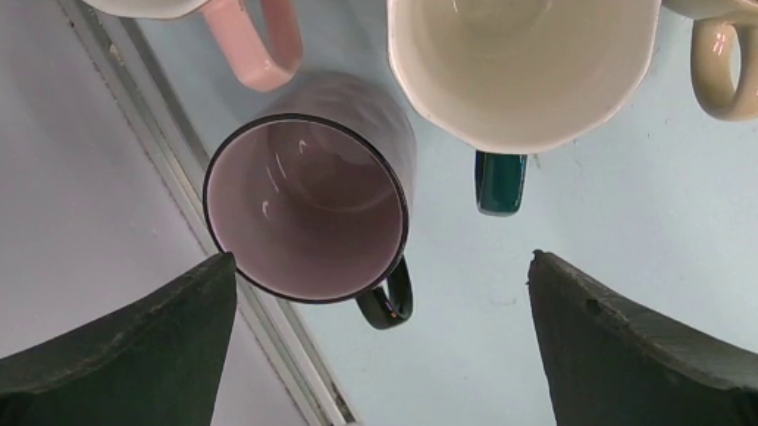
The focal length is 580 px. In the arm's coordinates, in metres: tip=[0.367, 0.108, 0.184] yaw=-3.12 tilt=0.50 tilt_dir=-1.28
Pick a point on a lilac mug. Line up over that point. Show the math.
Lilac mug: pixel (307, 188)
Going straight down, the gripper lands at: (432, 106)
Gap right in the image ≈ -0.068 m
Gap up in the image ≈ -0.047 m
Image right, in the arm's axes = (cos(yaw), sin(yaw)) = (cos(-3.12), sin(-3.12)) = (-1.000, -0.022)
Image up, in the arm's axes = (-sin(yaw), cos(yaw)) = (0.022, -1.000)
Move = gap right × image right + gap up × image up = -0.068 × (-1.000, -0.022) + (-0.047) × (0.022, -1.000) = (0.067, 0.048) m
Target = tip + move = (0.367, 0.108) + (0.067, 0.048) = (0.434, 0.156) m
Distance to move = √(0.067² + 0.048²) = 0.082 m
Lined up already (within 0.02 m)? 0.082 ≥ 0.02, so no
